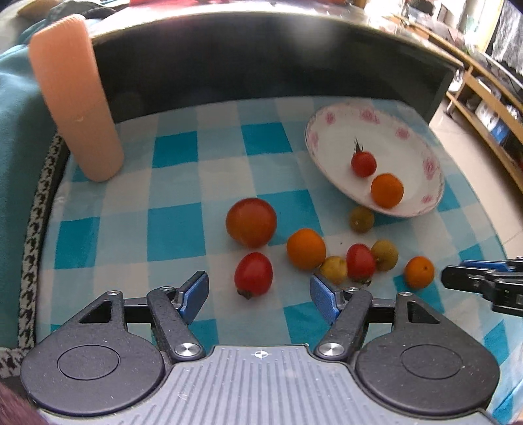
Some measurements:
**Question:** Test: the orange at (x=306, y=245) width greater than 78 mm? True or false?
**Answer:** False.

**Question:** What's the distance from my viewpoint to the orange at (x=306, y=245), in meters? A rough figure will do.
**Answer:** 0.20 m.

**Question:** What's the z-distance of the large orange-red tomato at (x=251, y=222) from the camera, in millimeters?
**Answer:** 196 mm.

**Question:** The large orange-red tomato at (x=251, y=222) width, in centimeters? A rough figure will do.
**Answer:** 4 cm.

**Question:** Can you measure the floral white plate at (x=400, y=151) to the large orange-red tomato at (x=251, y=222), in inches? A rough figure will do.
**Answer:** 10 in.

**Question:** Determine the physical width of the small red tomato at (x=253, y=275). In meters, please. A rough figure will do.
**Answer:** 0.03 m.

